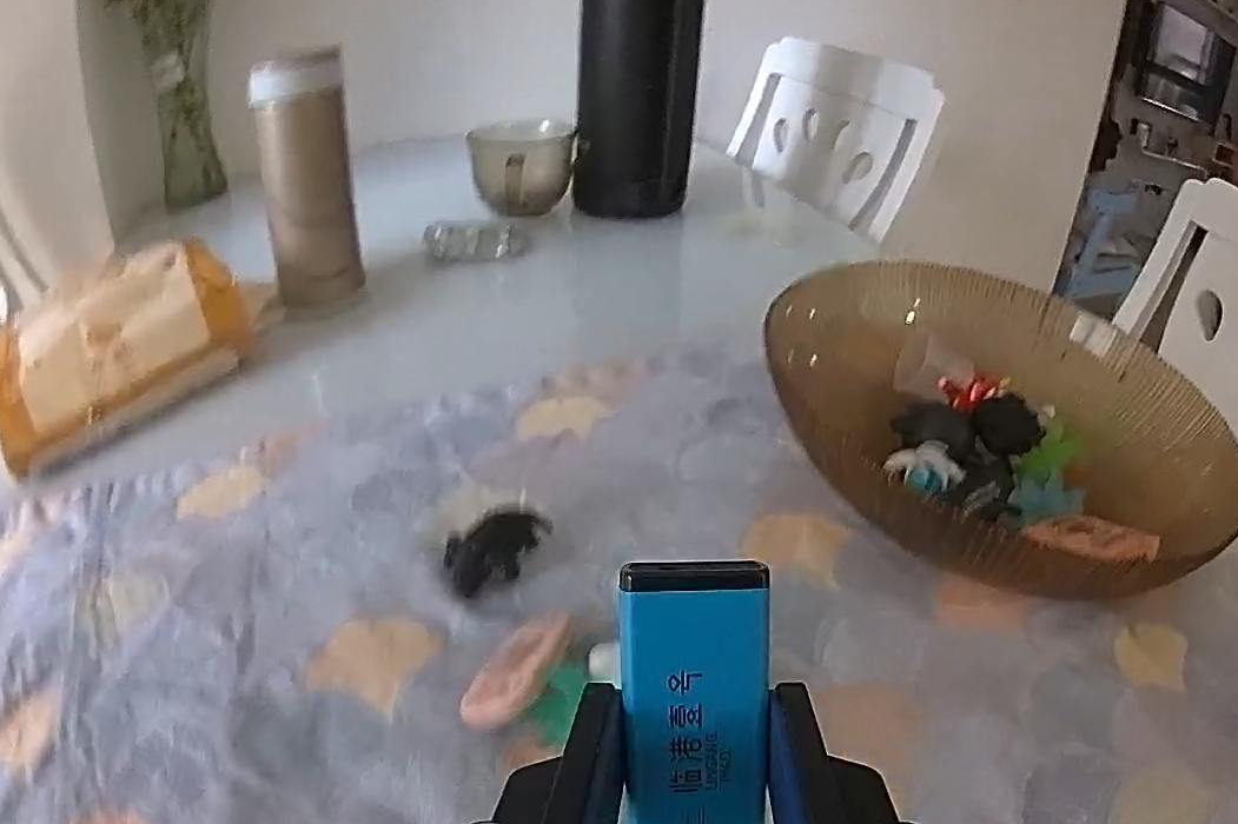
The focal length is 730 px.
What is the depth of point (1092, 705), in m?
0.259
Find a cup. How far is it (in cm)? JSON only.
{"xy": [522, 164], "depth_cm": 55.6}
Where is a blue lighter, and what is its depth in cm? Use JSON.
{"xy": [695, 746], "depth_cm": 11.4}
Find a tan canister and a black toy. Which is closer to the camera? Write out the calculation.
Tan canister: at (304, 175), depth ≈ 39.1 cm
Black toy: at (498, 546), depth ≈ 28.1 cm
Depths: 28.1 < 39.1
Answer: black toy
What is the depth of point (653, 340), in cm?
44.6
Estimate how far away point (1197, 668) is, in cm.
27.5
